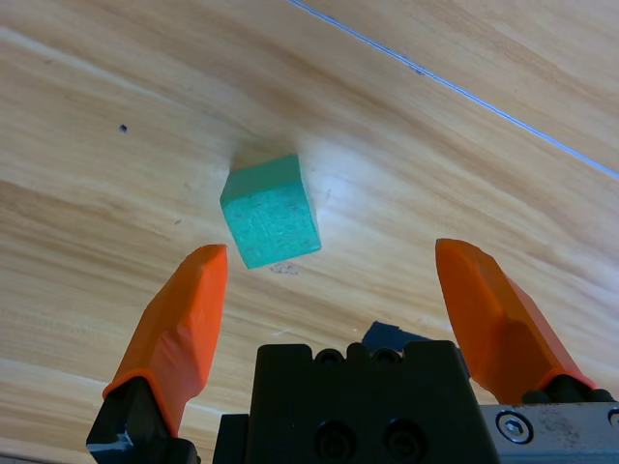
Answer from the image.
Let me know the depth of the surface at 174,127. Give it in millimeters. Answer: 198mm
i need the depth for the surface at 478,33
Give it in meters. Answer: 0.186m
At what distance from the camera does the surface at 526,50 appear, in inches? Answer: 7.5in
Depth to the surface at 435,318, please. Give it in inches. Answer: 10.7in
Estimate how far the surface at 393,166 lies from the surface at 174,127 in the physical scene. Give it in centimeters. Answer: 12.1cm
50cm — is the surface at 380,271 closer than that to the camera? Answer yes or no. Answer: yes
